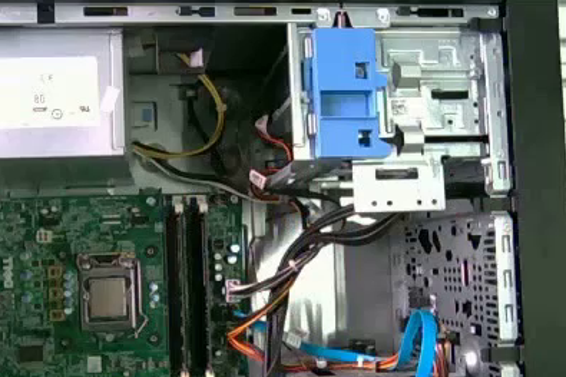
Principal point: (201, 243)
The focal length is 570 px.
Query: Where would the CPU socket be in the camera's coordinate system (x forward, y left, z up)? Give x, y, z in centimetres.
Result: (48.2, 7.8, -2.9)
